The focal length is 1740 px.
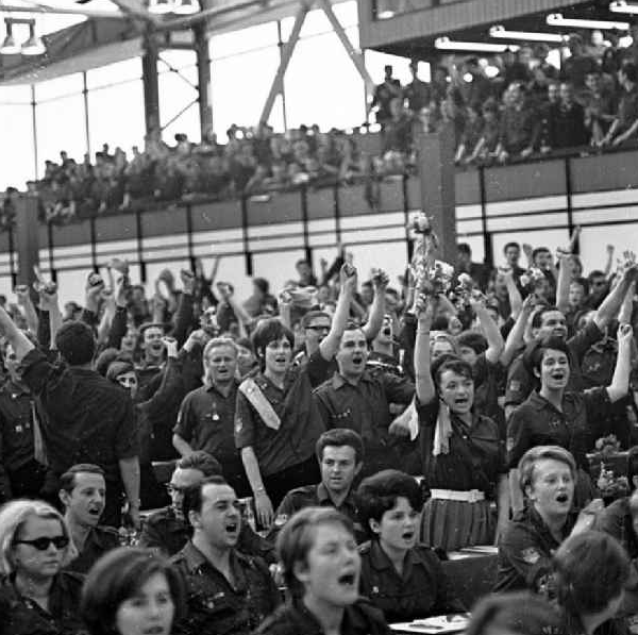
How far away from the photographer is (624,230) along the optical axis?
72.6ft

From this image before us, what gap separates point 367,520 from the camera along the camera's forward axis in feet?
22.6

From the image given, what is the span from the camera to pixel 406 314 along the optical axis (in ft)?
42.3

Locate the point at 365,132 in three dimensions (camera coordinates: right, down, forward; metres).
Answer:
(0.71, -2.82, 26.46)

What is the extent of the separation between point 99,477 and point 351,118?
86.9ft

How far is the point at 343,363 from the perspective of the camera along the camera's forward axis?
402 inches

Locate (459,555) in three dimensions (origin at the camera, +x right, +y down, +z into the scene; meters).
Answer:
(0.63, 1.07, 7.83)

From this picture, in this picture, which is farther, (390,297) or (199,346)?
(390,297)

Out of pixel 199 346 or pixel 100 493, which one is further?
pixel 199 346

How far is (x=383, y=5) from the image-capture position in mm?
25880

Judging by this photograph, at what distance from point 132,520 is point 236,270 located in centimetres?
1901

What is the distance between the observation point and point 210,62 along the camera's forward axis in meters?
38.1

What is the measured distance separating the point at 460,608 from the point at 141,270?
23.4 meters

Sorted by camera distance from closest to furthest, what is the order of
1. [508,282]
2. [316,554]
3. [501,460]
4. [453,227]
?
[316,554]
[501,460]
[508,282]
[453,227]

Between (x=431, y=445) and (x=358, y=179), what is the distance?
16355 mm

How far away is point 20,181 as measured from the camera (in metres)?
42.2

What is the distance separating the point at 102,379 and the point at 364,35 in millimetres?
17234

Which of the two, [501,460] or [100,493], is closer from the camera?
[100,493]

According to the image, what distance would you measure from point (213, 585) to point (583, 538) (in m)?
1.81

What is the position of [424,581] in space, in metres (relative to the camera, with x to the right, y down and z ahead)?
(0.42, 1.05, 6.93)

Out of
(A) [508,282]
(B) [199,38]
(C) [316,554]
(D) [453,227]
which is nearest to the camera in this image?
(C) [316,554]

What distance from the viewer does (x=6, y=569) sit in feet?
20.6

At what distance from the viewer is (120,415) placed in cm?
963
